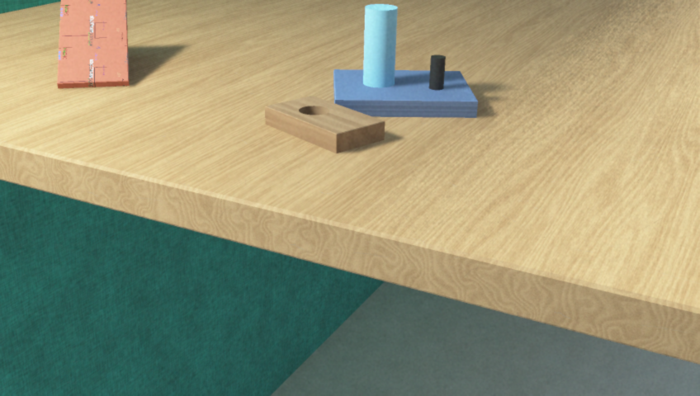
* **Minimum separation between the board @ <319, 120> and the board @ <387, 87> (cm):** 0.8
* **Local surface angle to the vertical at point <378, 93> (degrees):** 90
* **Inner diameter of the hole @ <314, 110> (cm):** 2.3
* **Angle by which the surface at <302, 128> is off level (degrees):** 90
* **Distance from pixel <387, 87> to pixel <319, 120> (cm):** 10.5
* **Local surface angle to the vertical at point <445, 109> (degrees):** 0
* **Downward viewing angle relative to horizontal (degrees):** 23
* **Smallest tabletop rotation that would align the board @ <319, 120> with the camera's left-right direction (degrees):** 48
